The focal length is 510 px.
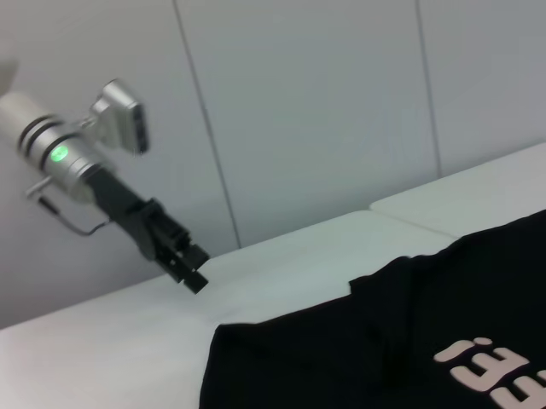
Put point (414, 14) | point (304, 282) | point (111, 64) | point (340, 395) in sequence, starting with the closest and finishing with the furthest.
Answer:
point (340, 395) < point (304, 282) < point (111, 64) < point (414, 14)

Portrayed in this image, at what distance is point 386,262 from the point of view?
63.2 centimetres

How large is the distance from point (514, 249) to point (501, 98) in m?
0.454

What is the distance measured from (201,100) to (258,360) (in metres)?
0.440

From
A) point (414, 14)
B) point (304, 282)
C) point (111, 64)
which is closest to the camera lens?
point (304, 282)

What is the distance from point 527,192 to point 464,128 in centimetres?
21.4

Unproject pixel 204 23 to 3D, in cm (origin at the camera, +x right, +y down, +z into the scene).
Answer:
(-10.8, -26.6, 75.9)

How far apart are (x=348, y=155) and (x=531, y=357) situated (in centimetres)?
51.8

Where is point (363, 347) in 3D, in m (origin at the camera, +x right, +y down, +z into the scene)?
(0.076, 0.127, 0.464)

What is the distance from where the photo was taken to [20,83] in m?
0.704

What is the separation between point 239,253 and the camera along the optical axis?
77.3 cm

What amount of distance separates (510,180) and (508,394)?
53.7 centimetres

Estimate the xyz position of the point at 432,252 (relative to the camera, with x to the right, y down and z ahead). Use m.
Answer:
(0.189, 0.058, 0.635)

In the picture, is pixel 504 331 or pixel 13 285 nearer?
pixel 504 331

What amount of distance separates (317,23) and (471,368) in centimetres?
58.1

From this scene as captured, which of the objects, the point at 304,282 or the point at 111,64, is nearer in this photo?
the point at 304,282

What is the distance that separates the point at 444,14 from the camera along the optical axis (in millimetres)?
873

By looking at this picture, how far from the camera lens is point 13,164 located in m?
0.713

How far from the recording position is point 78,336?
61.5cm

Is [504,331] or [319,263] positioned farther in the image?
[319,263]

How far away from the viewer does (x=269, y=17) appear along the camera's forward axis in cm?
78.4

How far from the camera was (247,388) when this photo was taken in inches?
17.32

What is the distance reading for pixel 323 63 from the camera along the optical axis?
2.708 feet
